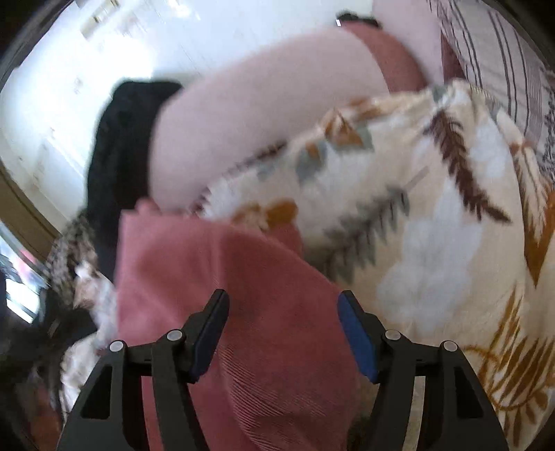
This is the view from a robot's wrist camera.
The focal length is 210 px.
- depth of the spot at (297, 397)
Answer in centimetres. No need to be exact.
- 9 cm.
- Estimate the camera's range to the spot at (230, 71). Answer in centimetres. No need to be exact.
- 30 cm.
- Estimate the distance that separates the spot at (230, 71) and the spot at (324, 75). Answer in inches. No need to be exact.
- 7 in.
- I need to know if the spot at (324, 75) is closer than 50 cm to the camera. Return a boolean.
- True
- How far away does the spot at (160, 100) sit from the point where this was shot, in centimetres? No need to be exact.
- 36 cm.
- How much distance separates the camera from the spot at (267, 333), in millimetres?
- 116 mm.
